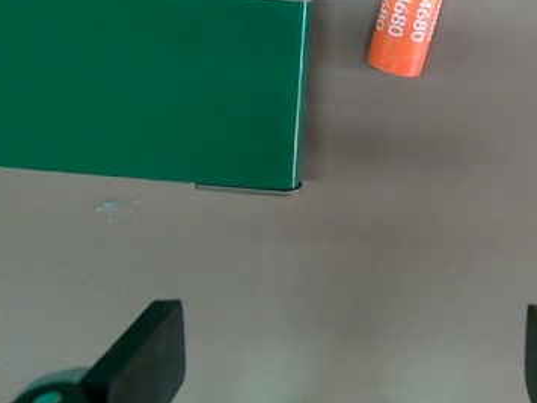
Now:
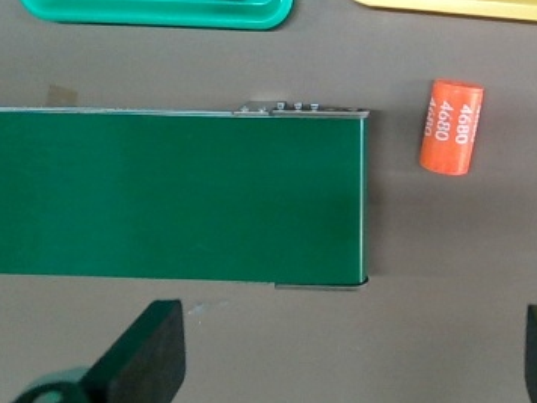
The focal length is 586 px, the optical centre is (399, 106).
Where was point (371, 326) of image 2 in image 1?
[302, 233]
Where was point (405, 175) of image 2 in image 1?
[349, 73]
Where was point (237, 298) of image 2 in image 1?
[153, 196]
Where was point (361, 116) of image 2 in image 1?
[304, 0]
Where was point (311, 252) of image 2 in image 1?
[238, 151]
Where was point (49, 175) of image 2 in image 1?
out of view
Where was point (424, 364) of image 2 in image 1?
[356, 274]
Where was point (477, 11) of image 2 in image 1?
out of view
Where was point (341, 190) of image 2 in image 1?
[276, 84]
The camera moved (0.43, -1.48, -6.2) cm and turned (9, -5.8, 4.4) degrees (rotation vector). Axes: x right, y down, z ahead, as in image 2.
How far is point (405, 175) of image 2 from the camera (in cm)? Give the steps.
Same point in image 1: (349, 73)
Lens distortion: small
Corrected for the turn = (349, 73) rotated by (-9, 5.8, -4.4) degrees = (410, 167)
Shift in y = 167 − 175 = -8 px, too small to triangulate
Depth ≈ 57.0 cm
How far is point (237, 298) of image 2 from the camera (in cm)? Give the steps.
Same point in image 1: (153, 196)
Lens distortion: small
Corrected for the turn = (153, 196) rotated by (-9, 5.8, -4.4) degrees = (223, 305)
Shift in x = 223 − 237 = -14 px
Pixels from centre = 223 − 399 = -176 px
Depth = (focal length × move right − pixels from centre × move ahead) ÷ shift = (586 × 0.43 − (-176) × (-6.2)) ÷ (-14) = (251.98 − 1091.2) ÷ (-14) = -839.22 ÷ (-14) = 59.9 cm
